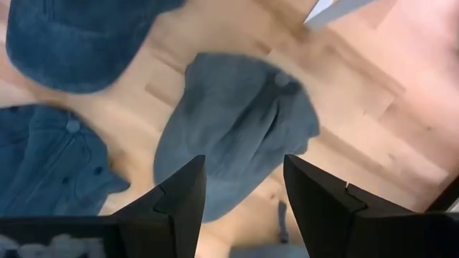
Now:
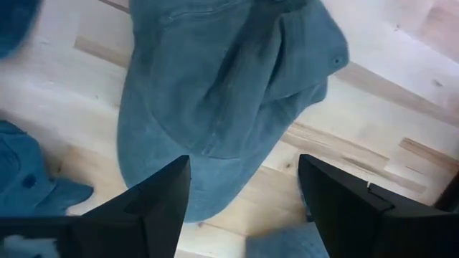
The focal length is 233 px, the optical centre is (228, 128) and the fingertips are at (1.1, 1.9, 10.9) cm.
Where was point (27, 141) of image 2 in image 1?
[99, 143]
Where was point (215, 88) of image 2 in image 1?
[230, 134]
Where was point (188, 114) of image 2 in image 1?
[209, 147]
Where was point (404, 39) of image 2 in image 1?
[369, 121]
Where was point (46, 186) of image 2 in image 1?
[107, 176]
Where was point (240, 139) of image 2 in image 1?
[239, 170]
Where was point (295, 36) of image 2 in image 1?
[285, 112]
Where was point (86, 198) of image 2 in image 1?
[124, 190]
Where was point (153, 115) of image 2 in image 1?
[185, 142]
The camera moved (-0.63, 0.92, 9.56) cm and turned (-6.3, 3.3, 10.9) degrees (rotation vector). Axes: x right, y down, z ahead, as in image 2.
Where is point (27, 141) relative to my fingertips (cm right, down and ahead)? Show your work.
Match in image 1: (99, 143)
Lens distortion: small
Without the rotation = (99, 143) rotated by (6.3, -3.3, -10.9) degrees = (85, 144)
Disparity in x = 85 - 27 = 58 px
Pixels from centre = 85 - 228 = -143 px
Depth = (focal length * move right - pixels from centre * move ahead) / disparity = (233 * (-0.63) - (-143) * 9.56) / 58 = (-146.79 - (-1367.08)) / 58 = 1220.29 / 58 = 21.0 cm
Right of the camera: about -18.4 cm
Down from the camera: about 1.2 cm
From the fingertips = (right, down, depth) - fingertips = (-18.4, 1.2, 21.0) - (1.1, 1.9, 10.9) = (-19.5, -0.7, 10.1) cm
Would closing now pinch that exact spot? no
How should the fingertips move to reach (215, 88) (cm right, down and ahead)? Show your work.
Match in image 1: (230, 134)
Lens distortion: small
Without the rotation = (230, 134) rotated by (6.3, -3.3, -10.9) degrees = (215, 109)
Disparity in y = 109 - 88 = 21 px
Pixels from centre = 109 - 128 = -19 px
Depth = (focal length * move down - pixels from centre * move ahead) / disparity = (233 * 0.92 - (-19) * 9.56) / 21 = (214.36 - (-181.64)) / 21 = 396 / 21 = 18.9 cm
Right of the camera = (x - centre x) * depth / focal length = (215 - 228) * 18.9 / 233 = -1.1 cm
Down from the camera = (y - centre y) * depth / focal length = (88 - 128) * 18.9 / 233 = -3.2 cm
From the fingertips = (right, down, depth) - fingertips = (-1.1, -3.2, 18.9) - (1.1, 1.9, 10.9) = (-2.2, -5.1, 8.0) cm
Would closing now pinch that exact spot? no
